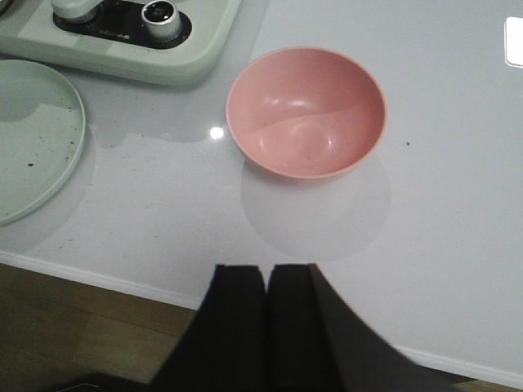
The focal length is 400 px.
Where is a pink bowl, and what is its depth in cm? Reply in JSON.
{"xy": [306, 111], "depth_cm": 39.0}
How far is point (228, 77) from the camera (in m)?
0.429
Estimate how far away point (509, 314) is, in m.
0.323
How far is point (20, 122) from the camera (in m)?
0.399
